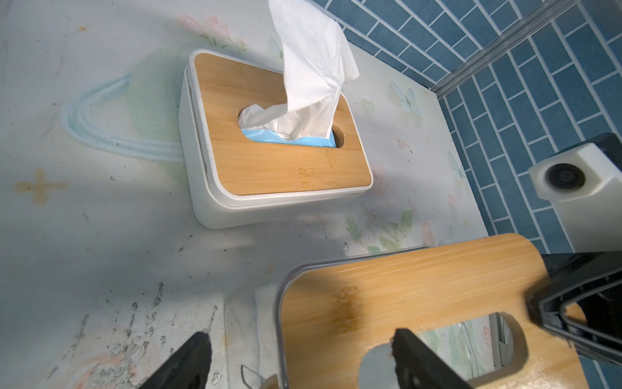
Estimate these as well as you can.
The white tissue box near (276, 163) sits 18 cm from the camera.
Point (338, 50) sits 17 cm from the camera.
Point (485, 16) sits 56 cm from the camera.
